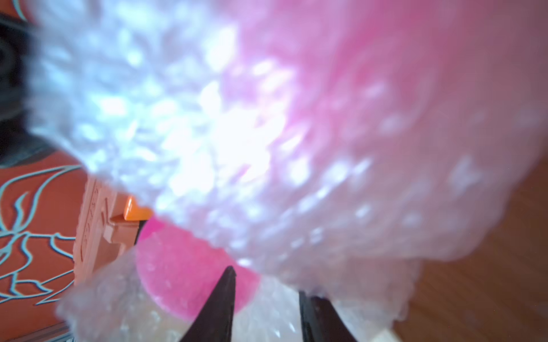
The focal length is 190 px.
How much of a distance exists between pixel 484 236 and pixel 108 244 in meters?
0.342

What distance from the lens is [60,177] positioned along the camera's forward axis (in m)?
0.360

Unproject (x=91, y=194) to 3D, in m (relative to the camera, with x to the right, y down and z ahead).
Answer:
(-0.276, 0.038, 0.299)

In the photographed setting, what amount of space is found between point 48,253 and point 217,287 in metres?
0.571

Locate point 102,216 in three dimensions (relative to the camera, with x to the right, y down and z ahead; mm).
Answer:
(-204, 55, 235)

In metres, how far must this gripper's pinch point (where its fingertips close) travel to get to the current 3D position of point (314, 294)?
0.027

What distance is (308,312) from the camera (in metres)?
0.073

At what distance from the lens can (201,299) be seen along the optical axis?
0.279 feet

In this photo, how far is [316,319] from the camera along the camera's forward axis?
0.214 feet

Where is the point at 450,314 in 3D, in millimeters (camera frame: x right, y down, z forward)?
(71, 54, 75)

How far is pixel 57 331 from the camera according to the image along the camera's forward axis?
0.502 m

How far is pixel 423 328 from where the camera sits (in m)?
0.080

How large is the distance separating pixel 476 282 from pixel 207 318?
0.099 m

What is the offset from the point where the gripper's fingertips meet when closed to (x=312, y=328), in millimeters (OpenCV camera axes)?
(15, 5, -25)

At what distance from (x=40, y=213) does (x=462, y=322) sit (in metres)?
0.592

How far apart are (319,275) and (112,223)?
0.797 feet

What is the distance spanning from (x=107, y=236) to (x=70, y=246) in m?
0.344

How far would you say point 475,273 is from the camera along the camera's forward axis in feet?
0.236

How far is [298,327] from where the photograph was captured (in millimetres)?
94

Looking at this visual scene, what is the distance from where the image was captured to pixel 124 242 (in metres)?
0.231
